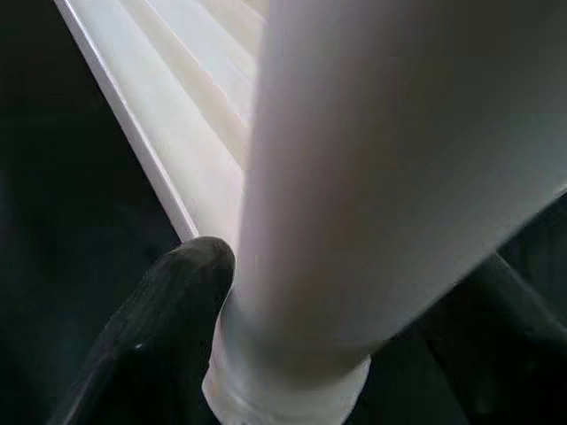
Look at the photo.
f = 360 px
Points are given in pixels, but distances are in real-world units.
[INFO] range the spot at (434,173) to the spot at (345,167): 1.7 centimetres
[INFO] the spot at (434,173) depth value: 6.7 centimetres
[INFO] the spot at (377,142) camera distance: 6.9 centimetres
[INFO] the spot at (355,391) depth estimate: 8.9 centimetres
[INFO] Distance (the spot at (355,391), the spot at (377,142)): 6.2 centimetres
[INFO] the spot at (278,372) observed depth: 7.9 centimetres
